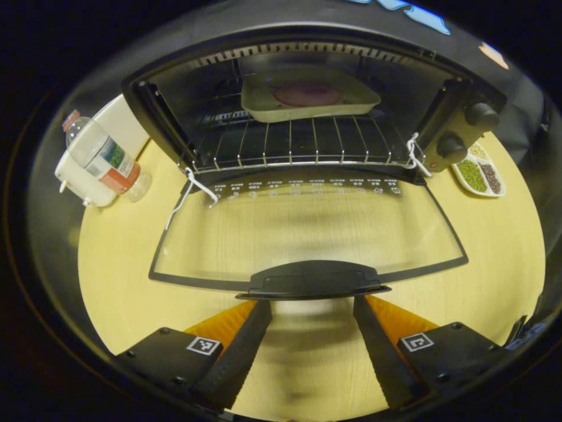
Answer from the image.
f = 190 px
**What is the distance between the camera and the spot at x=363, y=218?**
187 mm

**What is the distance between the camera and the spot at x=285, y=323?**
152 mm

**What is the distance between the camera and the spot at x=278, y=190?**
213 mm

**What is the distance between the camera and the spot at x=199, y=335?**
78 mm

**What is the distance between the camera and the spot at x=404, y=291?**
148 mm

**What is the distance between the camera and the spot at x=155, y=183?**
253 mm

